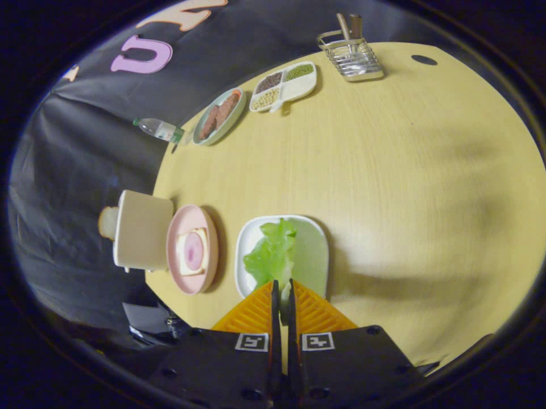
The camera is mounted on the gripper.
Is it pixel x=407, y=172 or pixel x=446, y=238 that's closer to the camera?
pixel x=446, y=238

Is pixel x=169, y=133 or the bread @ x=192, y=251 the nearer one?
bread @ x=192, y=251

Based on this photo, what's the distance between pixel x=407, y=172 and the bread @ x=192, y=251? Give it in millimeters.
389

What distance separates pixel x=232, y=201 from pixel x=446, y=238? Give it in millimeters.
320

What distance separates pixel x=259, y=84 from the camera? Give it in millimeters.
372

What is the depth value of pixel x=232, y=201? Give it in millimeters.
329

I want to know how far pixel x=217, y=189 is from the camera. Give it in millimeters.
372

